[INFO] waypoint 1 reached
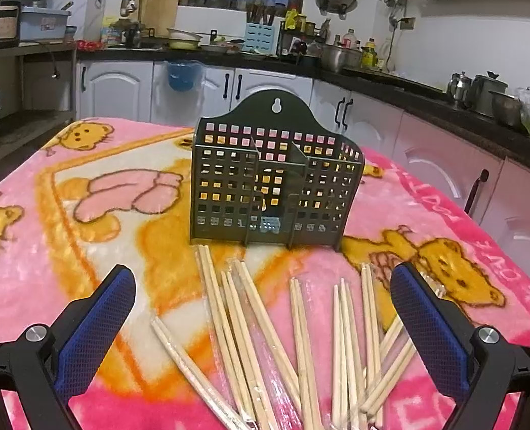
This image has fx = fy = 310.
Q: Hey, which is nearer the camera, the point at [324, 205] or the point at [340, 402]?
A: the point at [340, 402]
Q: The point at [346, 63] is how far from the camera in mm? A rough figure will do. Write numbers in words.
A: one thousand four hundred seventy-one millimetres
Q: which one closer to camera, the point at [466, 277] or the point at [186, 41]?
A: the point at [466, 277]
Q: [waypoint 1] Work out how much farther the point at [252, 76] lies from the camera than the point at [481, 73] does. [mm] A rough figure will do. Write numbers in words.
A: four hundred fifty-one millimetres
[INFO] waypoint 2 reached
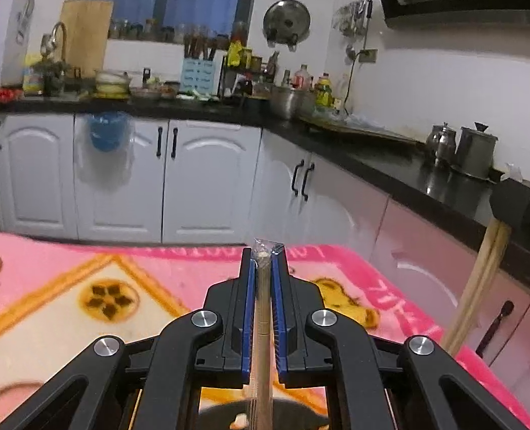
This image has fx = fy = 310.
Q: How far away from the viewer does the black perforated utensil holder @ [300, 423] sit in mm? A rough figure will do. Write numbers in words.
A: one hundred fifty-eight millimetres
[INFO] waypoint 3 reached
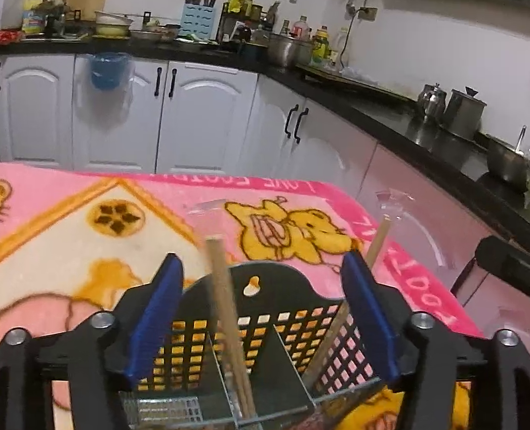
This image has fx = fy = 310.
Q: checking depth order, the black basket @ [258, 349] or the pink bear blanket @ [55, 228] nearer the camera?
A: the black basket
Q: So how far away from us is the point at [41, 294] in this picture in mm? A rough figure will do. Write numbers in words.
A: two hundred seventy-eight millimetres
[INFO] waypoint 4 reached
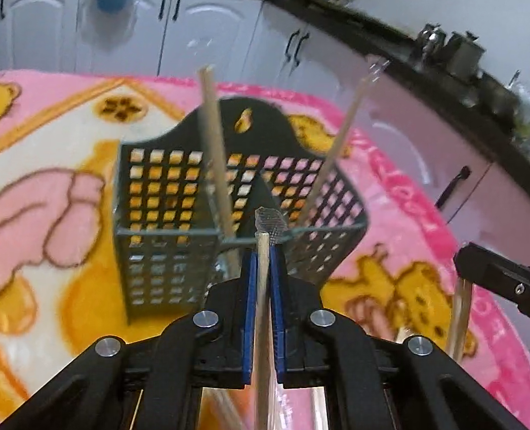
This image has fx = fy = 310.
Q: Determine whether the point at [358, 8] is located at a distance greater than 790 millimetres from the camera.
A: yes
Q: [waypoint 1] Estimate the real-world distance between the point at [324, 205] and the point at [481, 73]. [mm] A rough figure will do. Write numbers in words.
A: one thousand two hundred twenty-eight millimetres
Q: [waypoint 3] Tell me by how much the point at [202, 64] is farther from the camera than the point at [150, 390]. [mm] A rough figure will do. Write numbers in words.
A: nine hundred seventy-two millimetres
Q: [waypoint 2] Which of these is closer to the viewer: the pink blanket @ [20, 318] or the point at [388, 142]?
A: the pink blanket @ [20, 318]
